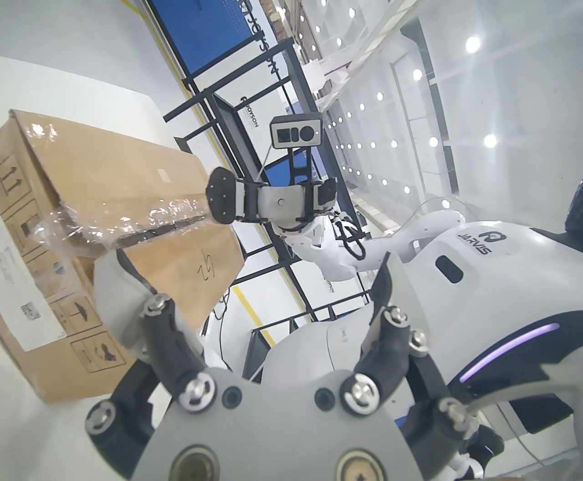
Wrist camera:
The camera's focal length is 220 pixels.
Prompt: Out of the spot at pixel [281, 174] and the spot at pixel [431, 99], which is closer in?
Response: The spot at pixel [281, 174].

Prompt: Out of the spot at pixel [489, 205] and the spot at pixel [336, 38], which is closer in?
Response: The spot at pixel [489, 205].

Prompt: Out of the spot at pixel [485, 84] and the spot at pixel [169, 272], which is closer in?
Response: The spot at pixel [169, 272].

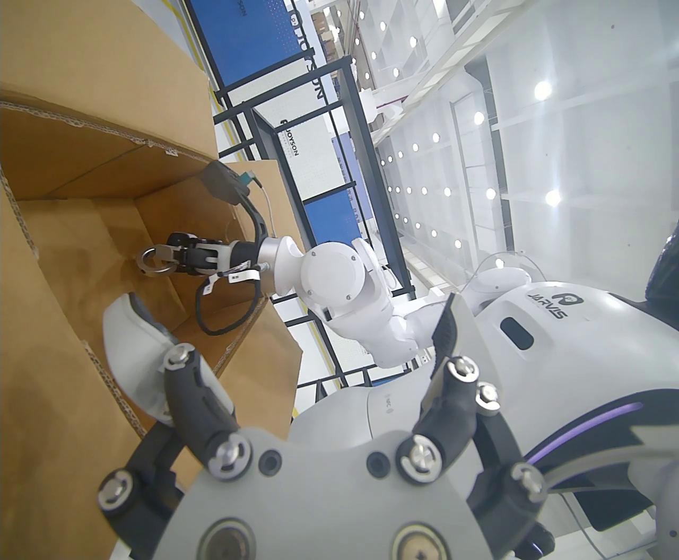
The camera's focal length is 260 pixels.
Prompt: Out of the spot at pixel [113, 227] and the spot at pixel [549, 358], which is closer in?
Response: The spot at pixel [549, 358].

Prompt: Out of the spot at pixel [298, 348] and the spot at pixel [261, 149], which is closer in?
Response: The spot at pixel [298, 348].

Prompt: Out of the spot at pixel [349, 159] and the spot at pixel [186, 72], which is closer in?
Response: The spot at pixel [186, 72].

